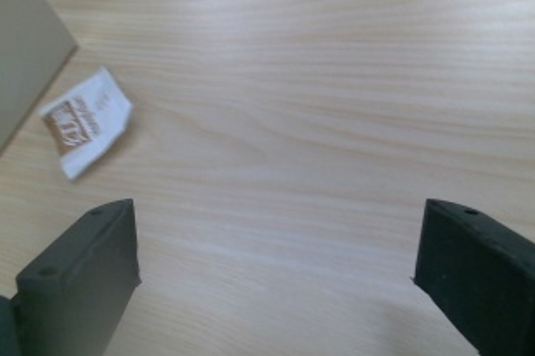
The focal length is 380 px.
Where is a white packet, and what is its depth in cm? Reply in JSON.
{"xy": [83, 116], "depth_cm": 21.7}
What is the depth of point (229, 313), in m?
0.150
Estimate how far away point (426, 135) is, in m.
0.167
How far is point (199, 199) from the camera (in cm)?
17.8
